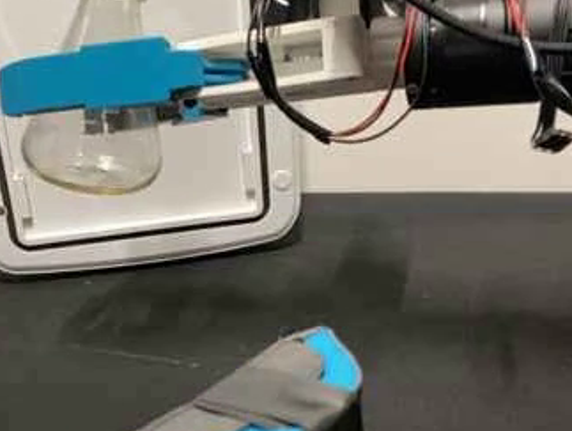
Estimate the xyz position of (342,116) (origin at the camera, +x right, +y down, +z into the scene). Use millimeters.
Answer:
(53, -95, 781)

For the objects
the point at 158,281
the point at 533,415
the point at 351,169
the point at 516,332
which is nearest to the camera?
the point at 533,415

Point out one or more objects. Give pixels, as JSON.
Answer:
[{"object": "flask", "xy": [98, 155]}]

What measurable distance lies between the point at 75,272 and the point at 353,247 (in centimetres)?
23.1

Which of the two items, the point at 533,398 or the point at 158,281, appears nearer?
the point at 533,398

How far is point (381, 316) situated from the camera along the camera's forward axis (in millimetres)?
531

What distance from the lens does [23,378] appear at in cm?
47.2

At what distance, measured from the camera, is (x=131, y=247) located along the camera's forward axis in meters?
0.635

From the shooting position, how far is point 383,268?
612mm

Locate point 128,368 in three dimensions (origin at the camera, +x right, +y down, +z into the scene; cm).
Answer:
(-9.8, 9.5, 47.9)

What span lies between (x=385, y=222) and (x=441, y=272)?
4.73 inches

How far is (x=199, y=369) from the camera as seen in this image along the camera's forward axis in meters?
0.473

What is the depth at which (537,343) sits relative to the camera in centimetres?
48.8

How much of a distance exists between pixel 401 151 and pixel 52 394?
1.462ft

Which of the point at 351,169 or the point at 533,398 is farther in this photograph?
the point at 351,169

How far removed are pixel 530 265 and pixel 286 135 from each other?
8.25 inches

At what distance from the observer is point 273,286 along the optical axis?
59.3 centimetres

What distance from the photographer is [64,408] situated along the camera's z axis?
43.4 cm
